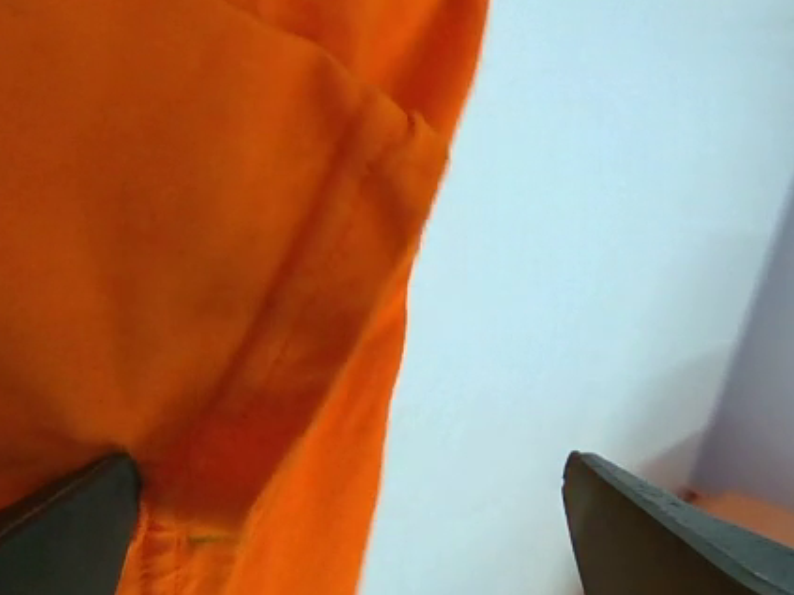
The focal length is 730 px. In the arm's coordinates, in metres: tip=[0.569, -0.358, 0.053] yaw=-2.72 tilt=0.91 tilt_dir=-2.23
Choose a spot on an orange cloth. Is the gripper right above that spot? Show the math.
Orange cloth: pixel (29, 201)
Going straight down, the gripper lands at: (291, 449)
Gap right in the image ≈ -0.040 m
Gap up in the image ≈ 0.058 m
Image right, in the arm's axes = (cos(yaw), sin(yaw)) = (cos(-2.72), sin(-2.72)) = (-0.912, -0.409)
Image up, in the arm's axes = (-sin(yaw), cos(yaw)) = (0.409, -0.912)
Move = gap right · image right + gap up · image up = -0.040 · (-0.912, -0.409) + 0.058 · (0.409, -0.912) = (0.060, -0.037) m
New position = tip + move = (0.569, -0.358) + (0.060, -0.037) = (0.629, -0.395) m
Length of the move = √(0.060² + (-0.037)²) = 0.070 m
Lined up (within 0.02 m)? 0.070 ≥ 0.02, so no
